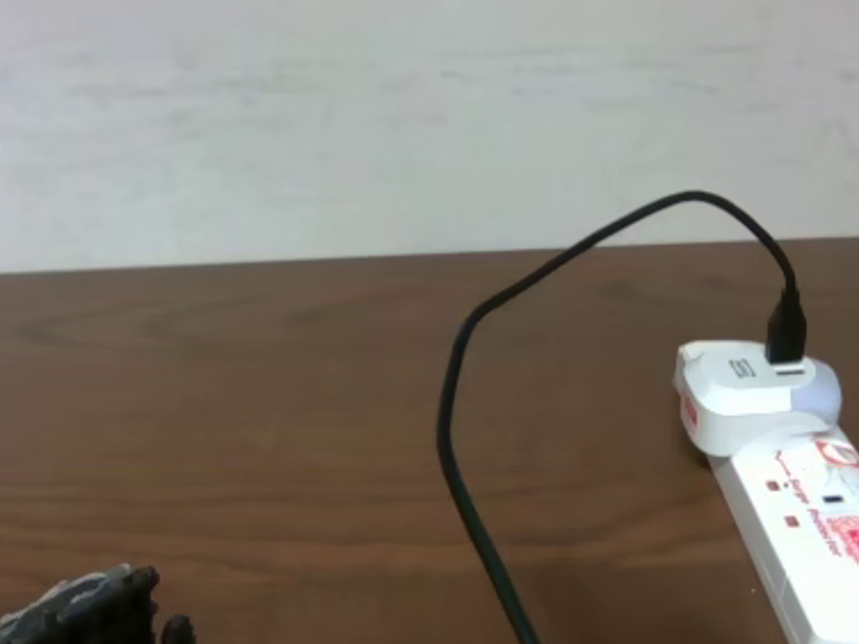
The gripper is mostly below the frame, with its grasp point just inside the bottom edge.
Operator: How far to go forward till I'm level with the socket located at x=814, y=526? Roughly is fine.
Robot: 7 in or so.
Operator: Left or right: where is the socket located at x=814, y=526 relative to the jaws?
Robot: It's right for the socket located at x=814, y=526.
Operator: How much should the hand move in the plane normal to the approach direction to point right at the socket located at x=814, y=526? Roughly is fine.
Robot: The gripper should go 5 in right and 5 in down.
